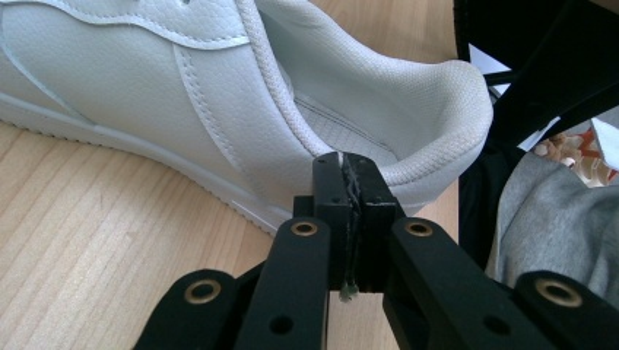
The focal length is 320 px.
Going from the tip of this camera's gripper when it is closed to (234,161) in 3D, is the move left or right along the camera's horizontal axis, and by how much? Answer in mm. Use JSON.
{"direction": "left", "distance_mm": 43}

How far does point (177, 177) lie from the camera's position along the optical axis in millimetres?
168

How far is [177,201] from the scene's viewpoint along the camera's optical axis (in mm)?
163

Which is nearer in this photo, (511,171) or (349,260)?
(349,260)

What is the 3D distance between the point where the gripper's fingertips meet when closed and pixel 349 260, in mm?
29

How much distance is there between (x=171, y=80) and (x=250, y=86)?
36mm

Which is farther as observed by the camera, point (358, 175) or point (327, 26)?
point (327, 26)

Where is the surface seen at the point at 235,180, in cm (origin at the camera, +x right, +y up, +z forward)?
(-3.5, -0.2, 15.1)

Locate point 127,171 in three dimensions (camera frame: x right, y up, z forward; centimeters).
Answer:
(-9.3, 0.2, 16.0)

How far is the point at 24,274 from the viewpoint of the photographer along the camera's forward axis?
5.09 inches

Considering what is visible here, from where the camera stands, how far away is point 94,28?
117 millimetres

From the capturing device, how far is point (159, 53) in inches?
3.96

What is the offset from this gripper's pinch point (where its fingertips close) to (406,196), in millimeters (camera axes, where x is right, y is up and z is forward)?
(27, 0, 6)

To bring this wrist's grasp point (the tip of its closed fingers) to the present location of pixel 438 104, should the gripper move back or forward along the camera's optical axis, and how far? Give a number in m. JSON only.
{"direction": "forward", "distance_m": 0.033}

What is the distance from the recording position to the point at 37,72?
0.127 m

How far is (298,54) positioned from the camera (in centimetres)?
17.0

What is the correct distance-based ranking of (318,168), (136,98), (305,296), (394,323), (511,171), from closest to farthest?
(305,296), (394,323), (318,168), (136,98), (511,171)

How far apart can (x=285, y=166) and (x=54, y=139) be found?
120 mm

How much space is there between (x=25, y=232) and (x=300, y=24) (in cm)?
15.4

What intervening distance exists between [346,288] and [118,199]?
12.2 centimetres

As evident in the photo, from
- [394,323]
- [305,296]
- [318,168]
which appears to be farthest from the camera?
[318,168]

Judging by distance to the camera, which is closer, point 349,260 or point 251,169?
point 349,260

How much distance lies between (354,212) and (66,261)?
0.130 metres

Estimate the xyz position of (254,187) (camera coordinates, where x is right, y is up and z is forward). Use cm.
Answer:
(-2.5, -0.6, 14.5)

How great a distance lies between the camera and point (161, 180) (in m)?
0.164

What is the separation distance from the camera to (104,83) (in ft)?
0.418

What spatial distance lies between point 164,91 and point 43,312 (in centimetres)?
10.2
